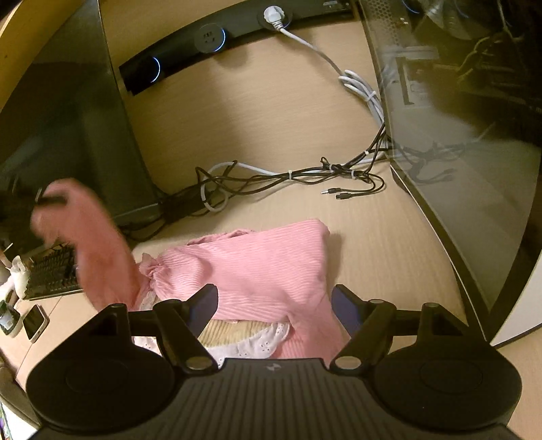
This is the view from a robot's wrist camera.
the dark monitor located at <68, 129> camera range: 12.7 inches.
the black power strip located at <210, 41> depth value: 14.5 inches.
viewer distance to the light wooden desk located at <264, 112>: 18.9 inches.
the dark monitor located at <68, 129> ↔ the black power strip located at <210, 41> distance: 12.2 inches.
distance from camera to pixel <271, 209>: 18.4 inches.
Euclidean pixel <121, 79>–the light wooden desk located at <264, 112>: 14.5 inches.
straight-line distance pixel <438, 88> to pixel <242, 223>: 14.8 inches.
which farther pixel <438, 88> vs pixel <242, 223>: Pixel <242, 223>.
